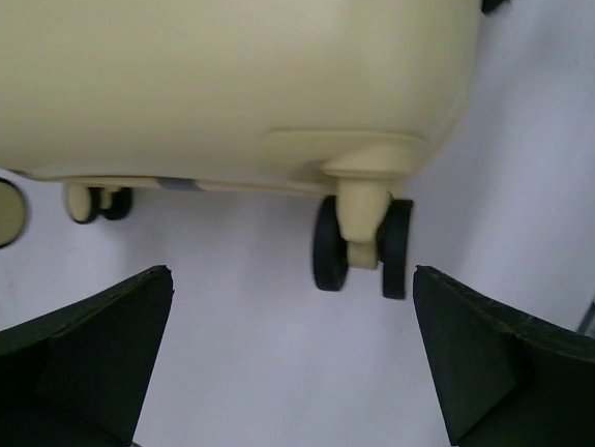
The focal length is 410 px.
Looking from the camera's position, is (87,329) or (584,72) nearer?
(87,329)

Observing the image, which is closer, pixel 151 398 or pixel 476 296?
pixel 476 296

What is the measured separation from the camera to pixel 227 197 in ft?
1.423

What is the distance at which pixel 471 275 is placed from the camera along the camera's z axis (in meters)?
0.372

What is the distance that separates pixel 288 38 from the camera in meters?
0.164

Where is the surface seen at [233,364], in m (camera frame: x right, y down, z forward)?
(-0.072, 0.158, 0.452)

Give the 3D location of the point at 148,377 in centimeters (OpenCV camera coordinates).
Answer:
(-4.9, 5.1, 13.3)

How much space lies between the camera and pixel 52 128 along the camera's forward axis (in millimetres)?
207

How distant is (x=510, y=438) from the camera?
0.078 m

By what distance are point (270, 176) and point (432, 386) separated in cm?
29.8

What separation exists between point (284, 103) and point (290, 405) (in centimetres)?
36.2

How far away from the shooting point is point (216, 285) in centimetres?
44.8

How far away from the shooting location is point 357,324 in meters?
0.407

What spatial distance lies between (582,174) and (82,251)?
0.538m

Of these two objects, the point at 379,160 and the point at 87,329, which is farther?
the point at 379,160

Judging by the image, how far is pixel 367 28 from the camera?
0.160m

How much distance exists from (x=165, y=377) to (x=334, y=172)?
15.51 inches

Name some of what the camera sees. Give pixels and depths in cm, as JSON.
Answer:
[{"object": "shell", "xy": [220, 69], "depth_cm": 17.4}, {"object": "black-and-cream wheel", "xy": [363, 243], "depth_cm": 20.6}]
